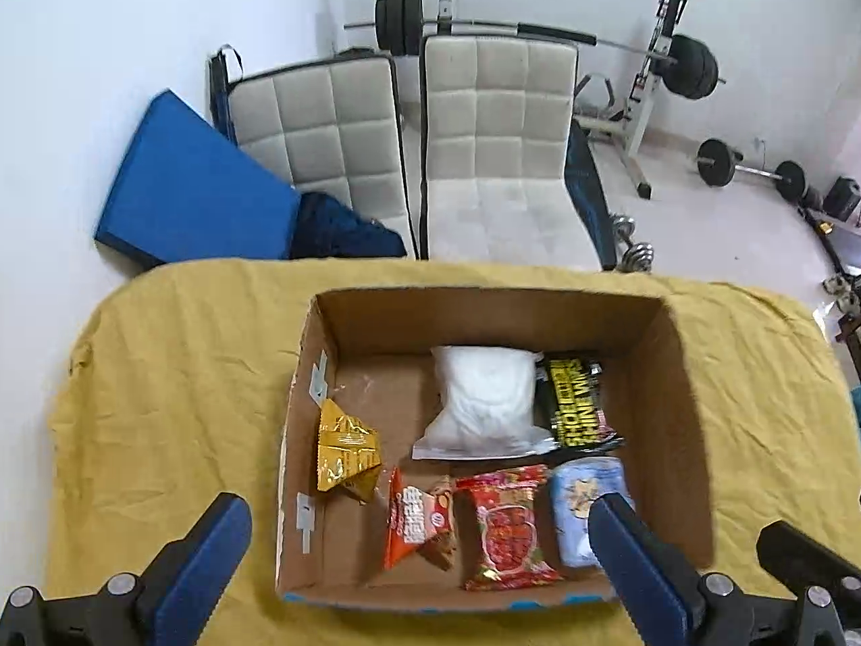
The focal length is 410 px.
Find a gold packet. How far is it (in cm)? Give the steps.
Pixel: (346, 453)
Edge pixels: (316, 447), (382, 455)
Size in the image = √((382 - 316)² + (455 - 447)²) = 66 px
True size ≈ 5.4 cm
Distance = focal length · true size / size in the image = 410 · 5.4 / 66 = 33.5 cm
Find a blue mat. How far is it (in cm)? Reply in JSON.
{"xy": [192, 186], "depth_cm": 55.1}
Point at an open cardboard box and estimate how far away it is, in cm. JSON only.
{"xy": [679, 389], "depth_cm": 30.6}
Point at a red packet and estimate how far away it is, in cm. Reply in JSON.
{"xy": [510, 531], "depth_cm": 31.8}
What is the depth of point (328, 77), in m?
0.654
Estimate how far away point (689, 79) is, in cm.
110.6
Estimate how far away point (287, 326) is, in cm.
43.7
